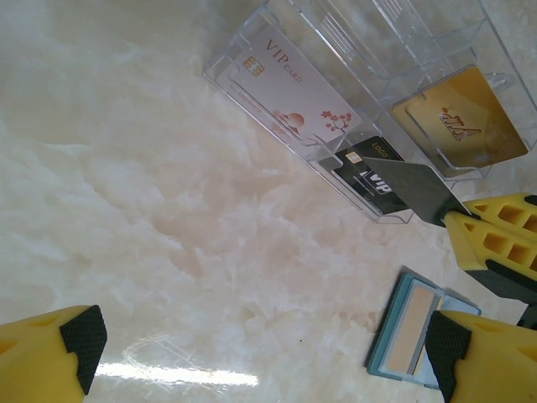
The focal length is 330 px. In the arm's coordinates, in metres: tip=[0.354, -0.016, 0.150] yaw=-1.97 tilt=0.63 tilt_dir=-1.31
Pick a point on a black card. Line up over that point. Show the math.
Black card: pixel (355, 172)
Going straight down, the gripper lands at: (159, 240)
Offset right in the image ≈ 0.144 m
Offset up in the image ≈ 0.045 m
Image right, in the arm's axes = (cos(yaw), sin(yaw)) = (cos(-1.97), sin(-1.97)) = (-0.389, -0.921)
Image up, in the arm's axes = (-sin(yaw), cos(yaw)) = (0.921, -0.389)
Move = offset right × image right + offset up × image up = 0.144 × (-0.389, -0.921) + 0.045 × (0.921, -0.389) = (-0.015, -0.150) m
New position = tip + move = (0.354, -0.016) + (-0.015, -0.150) = (0.339, -0.166) m
Length of the move = √((-0.015)² + (-0.150)²) = 0.151 m
Already lined up (within 0.02 m)? 0.151 ≥ 0.02, so no
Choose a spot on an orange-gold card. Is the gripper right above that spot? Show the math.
Orange-gold card: pixel (461, 117)
Going straight down, the gripper lands at: (159, 240)
Offset right in the image ≈ 0.178 m
Offset up in the image ≈ 0.083 m
Image right, in the arm's axes = (cos(yaw), sin(yaw)) = (cos(-1.97), sin(-1.97)) = (-0.389, -0.921)
Image up, in the arm's axes = (-sin(yaw), cos(yaw)) = (0.921, -0.389)
Move = offset right × image right + offset up × image up = 0.178 × (-0.389, -0.921) + 0.083 × (0.921, -0.389) = (0.007, -0.196) m
New position = tip + move = (0.354, -0.016) + (0.007, -0.196) = (0.361, -0.212) m
Length of the move = √(0.007² + (-0.196)²) = 0.196 m
Lined up (within 0.02 m)? 0.196 ≥ 0.02, so no
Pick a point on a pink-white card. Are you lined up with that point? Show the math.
Pink-white card: pixel (271, 73)
Going straight down, the gripper lands at: (159, 240)
Offset right in the image ≈ 0.061 m
Offset up in the image ≈ 0.105 m
Image right, in the arm's axes = (cos(yaw), sin(yaw)) = (cos(-1.97), sin(-1.97)) = (-0.389, -0.921)
Image up, in the arm's axes = (-sin(yaw), cos(yaw)) = (0.921, -0.389)
Move = offset right × image right + offset up × image up = 0.061 × (-0.389, -0.921) + 0.105 × (0.921, -0.389) = (0.073, -0.097) m
New position = tip + move = (0.354, -0.016) + (0.073, -0.097) = (0.427, -0.113) m
Length of the move = √(0.073² + (-0.097)²) = 0.121 m
Lined up (within 0.02 m)? 0.121 ≥ 0.02, so no
